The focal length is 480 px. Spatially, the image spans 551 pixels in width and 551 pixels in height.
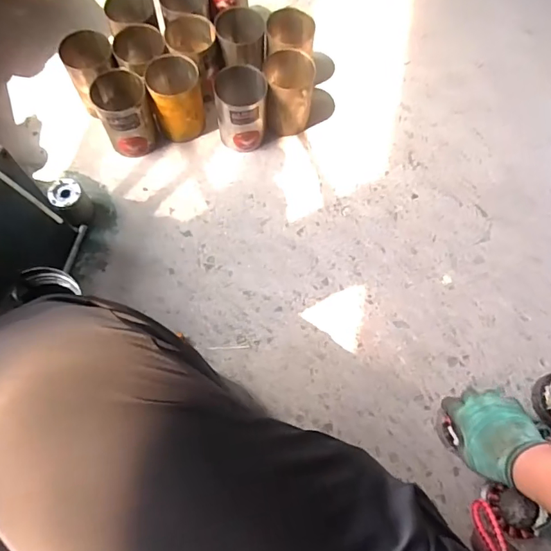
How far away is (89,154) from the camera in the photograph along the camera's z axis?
2.942 feet

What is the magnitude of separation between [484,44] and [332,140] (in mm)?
432

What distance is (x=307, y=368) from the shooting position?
77.9 centimetres

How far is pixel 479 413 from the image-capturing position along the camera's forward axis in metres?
0.631

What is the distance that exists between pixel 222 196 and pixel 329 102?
0.293 metres

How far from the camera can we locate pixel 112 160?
89.5 cm

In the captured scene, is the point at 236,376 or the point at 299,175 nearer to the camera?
the point at 236,376

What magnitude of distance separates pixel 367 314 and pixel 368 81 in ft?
1.644

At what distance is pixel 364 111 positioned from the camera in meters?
0.961

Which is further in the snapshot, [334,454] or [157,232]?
[157,232]

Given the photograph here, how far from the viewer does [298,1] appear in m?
1.077

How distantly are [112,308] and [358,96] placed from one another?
78.2 centimetres

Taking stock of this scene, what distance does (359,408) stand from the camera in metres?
0.765

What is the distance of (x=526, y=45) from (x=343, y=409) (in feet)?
2.970

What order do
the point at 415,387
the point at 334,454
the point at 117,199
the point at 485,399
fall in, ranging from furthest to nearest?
1. the point at 117,199
2. the point at 415,387
3. the point at 485,399
4. the point at 334,454

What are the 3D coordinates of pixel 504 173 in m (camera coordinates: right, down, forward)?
(0.444, -0.197, 0.927)

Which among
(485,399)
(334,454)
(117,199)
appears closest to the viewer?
(334,454)

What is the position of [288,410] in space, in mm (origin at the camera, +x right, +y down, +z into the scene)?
(20, 212, 754)

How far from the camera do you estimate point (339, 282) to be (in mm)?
838

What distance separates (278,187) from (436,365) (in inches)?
16.48

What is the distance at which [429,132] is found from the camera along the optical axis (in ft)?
3.113

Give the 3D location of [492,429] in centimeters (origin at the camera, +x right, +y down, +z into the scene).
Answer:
(27.2, 19.4, 59.9)
